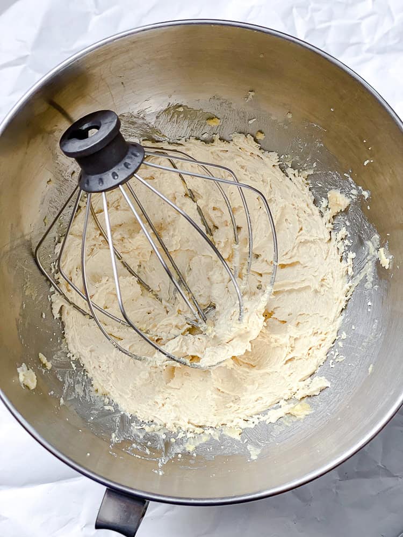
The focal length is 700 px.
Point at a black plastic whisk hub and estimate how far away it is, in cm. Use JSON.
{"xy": [101, 152], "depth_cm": 30.0}
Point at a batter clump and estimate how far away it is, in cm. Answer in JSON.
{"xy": [224, 340], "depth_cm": 39.1}
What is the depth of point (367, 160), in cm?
36.9
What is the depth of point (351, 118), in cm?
36.3
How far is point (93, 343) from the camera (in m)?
0.388
